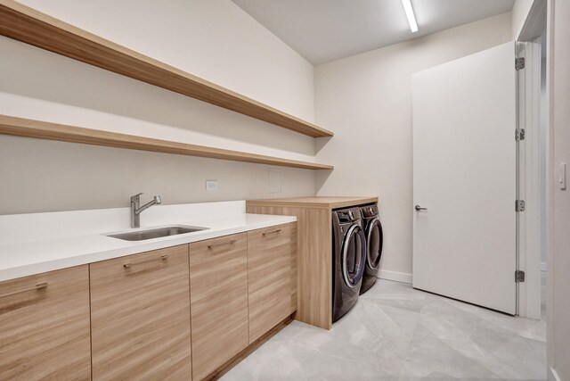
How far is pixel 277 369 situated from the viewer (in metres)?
1.66

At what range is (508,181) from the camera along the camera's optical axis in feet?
7.61

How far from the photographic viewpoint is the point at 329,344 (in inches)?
75.4

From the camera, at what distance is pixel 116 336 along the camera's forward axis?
1126 mm

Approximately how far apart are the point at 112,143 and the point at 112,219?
1.50 ft

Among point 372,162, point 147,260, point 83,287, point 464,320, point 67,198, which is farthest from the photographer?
point 372,162

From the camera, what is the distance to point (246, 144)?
2.64 meters

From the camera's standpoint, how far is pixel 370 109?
334 cm

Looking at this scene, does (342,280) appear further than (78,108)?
Yes

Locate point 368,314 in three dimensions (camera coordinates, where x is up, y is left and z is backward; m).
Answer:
(-1.07, -0.72, -2.36)

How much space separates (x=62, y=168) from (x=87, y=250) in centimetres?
64

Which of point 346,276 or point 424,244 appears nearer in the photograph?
point 346,276

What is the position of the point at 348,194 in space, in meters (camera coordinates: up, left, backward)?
(-0.06, -0.82, -3.51)

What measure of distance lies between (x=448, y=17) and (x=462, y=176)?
1553mm

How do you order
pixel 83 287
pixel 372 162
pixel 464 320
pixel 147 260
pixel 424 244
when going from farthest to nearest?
pixel 372 162
pixel 424 244
pixel 464 320
pixel 147 260
pixel 83 287

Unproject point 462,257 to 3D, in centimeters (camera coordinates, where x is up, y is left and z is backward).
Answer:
(-63, -167, -257)

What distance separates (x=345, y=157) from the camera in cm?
353

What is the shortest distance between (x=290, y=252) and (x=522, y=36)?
8.39 ft

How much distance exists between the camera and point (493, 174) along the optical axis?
2.39 m

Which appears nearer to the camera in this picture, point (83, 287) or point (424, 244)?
point (83, 287)

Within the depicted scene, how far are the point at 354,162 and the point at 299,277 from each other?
1.78 m

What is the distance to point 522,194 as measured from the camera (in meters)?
2.29

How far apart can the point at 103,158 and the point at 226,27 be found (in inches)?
62.3
